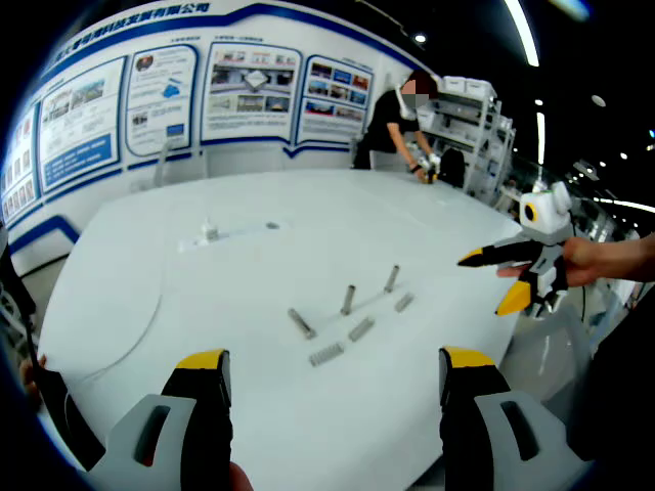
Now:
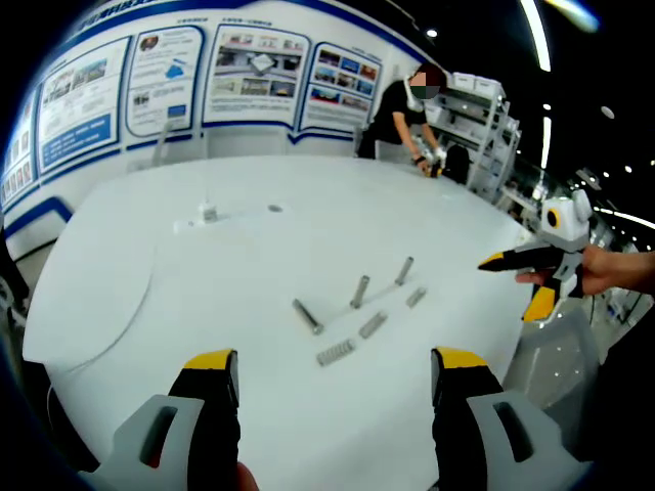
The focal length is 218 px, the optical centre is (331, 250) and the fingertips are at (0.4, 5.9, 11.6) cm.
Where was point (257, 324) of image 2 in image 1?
[255, 332]
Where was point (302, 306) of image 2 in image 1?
[296, 314]
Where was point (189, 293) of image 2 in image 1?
[195, 307]
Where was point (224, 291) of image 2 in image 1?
[226, 304]
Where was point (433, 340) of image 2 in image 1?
[422, 340]
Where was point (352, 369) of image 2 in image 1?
[343, 370]
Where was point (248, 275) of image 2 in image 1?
[247, 289]
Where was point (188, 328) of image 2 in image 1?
[194, 338]
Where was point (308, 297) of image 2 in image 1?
[301, 306]
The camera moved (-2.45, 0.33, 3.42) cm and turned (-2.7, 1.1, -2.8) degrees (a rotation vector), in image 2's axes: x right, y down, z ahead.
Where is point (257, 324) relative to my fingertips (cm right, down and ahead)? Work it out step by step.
Match in image 1: (255, 332)
Lens distortion: small
Without the rotation = (255, 332) rotated by (2.7, -1.1, 2.8) degrees = (248, 317)
Shift in x = 248 − 257 = -9 px, too small to triangulate
Depth ≈ 26.0 cm
Right of the camera ≈ -9.7 cm
Down from the camera ≈ 9.7 cm
From the fingertips = (right, down, depth) − fingertips = (-9.7, 9.7, 26.0) − (0.4, 5.9, 11.6) = (-10.1, 3.8, 14.4) cm
If I closed now, would that point be between the fingertips? no
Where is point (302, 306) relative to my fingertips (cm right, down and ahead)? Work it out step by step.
Match in image 1: (296, 314)
Lens distortion: small
Without the rotation = (296, 314) rotated by (2.7, -1.1, 2.8) degrees = (289, 301)
Shift in x = 289 − 302 = -13 px
Pixels from centre = 289 − 331 = -42 px
Depth = (focal length × move right − pixels from centre × move ahead) / shift = (218 × (-2.45) − (-42) × 3.42) / (-13) = (-534.1 − (-143.64)) / (-13) = -390.46 / (-13) = 30.0 cm
Right of the camera ≈ -4.2 cm
Down from the camera ≈ 8.0 cm
From the fingertips = (right, down, depth) − fingertips = (-4.2, 8.0, 30.0) − (0.4, 5.9, 11.6) = (-4.6, 2.1, 18.4) cm
If I closed now, would that point be between the fingertips? no
